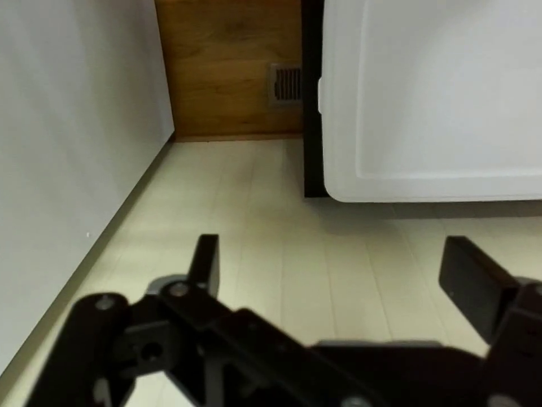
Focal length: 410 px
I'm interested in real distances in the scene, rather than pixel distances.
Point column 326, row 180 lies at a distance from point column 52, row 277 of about 19.6 inches.
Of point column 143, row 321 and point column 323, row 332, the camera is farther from point column 323, row 332.
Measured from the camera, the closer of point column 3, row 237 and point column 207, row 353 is point column 207, row 353.
